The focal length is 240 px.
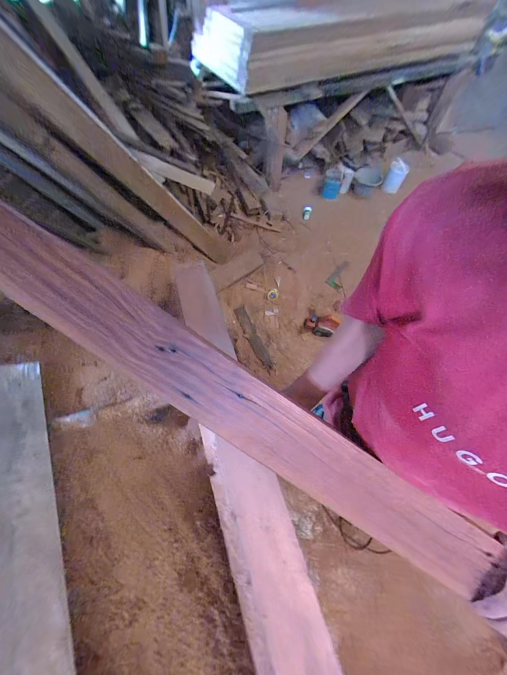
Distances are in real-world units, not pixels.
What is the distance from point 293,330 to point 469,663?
1758 millimetres

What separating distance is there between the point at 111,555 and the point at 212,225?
212.2 cm

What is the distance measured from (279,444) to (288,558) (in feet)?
1.317

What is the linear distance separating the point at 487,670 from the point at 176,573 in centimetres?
142.9

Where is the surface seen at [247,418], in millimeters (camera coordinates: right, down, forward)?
(-10, 129, 383)

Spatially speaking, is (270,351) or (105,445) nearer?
(105,445)

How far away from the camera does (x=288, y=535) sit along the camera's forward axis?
0.591 metres

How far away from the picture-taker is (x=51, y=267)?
1.189 ft

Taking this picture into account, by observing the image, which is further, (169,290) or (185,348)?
(169,290)

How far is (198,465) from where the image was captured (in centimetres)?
102.3

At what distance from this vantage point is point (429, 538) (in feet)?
1.329

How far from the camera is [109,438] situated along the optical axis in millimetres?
1034

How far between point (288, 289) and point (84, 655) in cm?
199.5

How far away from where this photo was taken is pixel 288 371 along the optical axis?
1.600 meters

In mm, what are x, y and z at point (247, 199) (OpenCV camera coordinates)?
(-57, -1259, 2194)

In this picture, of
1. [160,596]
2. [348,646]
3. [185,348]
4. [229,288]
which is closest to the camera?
[185,348]

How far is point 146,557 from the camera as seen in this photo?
84.4 centimetres

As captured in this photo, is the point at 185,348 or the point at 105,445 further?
the point at 105,445

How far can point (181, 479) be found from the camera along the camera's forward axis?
1.004m

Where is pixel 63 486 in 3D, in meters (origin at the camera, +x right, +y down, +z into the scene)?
(-0.720, 0.565, 0.914)

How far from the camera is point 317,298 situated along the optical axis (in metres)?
1.955

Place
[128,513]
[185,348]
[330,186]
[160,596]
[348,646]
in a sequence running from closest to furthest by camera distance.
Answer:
1. [185,348]
2. [160,596]
3. [128,513]
4. [348,646]
5. [330,186]

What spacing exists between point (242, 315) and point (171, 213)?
0.843m
